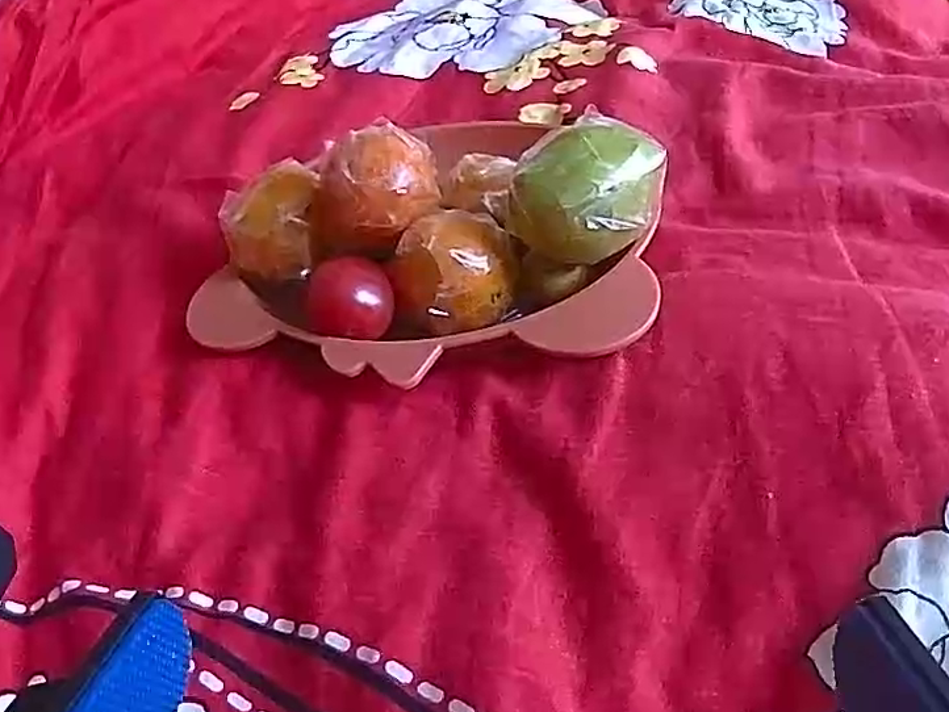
**Question:** Give a pixel on the red flowered bedspread, and its distance along the optical axis in cm.
**Answer:** (914,330), 21.3 centimeters

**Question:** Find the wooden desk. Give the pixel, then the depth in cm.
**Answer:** Wooden desk not visible

**Question:** How far off is the bare red tomato from whoever took this picture, in cm? Number only.
**Answer:** 24.0

**Question:** Give a pixel on the pink plate, and its distance along the optical axis in cm.
**Answer:** (598,319), 23.1 centimeters

